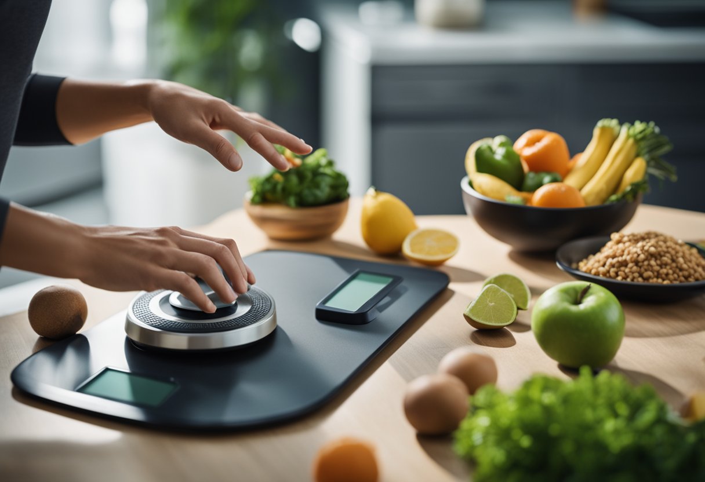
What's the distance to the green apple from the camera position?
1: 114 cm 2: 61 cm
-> 1
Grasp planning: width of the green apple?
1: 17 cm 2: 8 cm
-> 2
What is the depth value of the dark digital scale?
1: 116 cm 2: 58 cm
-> 1
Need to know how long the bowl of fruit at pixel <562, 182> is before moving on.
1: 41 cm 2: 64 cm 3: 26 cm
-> 3
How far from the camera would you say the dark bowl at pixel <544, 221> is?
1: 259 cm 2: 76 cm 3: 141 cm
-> 3
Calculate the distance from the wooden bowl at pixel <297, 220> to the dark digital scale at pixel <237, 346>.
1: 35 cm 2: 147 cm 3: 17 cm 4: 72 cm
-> 1
